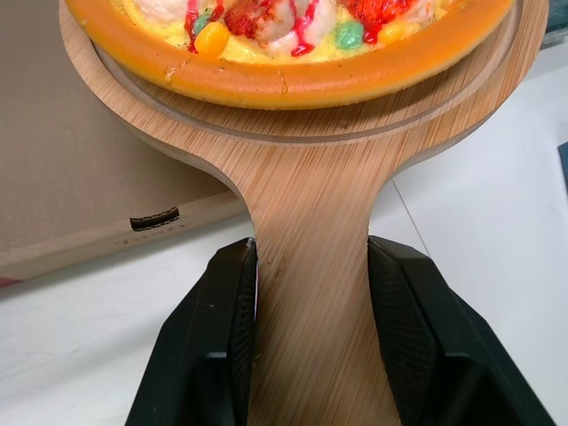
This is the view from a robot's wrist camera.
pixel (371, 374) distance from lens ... 8.3 cm.
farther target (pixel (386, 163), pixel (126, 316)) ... Pixel (126, 316).
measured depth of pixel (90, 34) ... 10.4 cm.
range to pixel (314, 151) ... 10.3 cm.
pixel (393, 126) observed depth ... 10.5 cm.
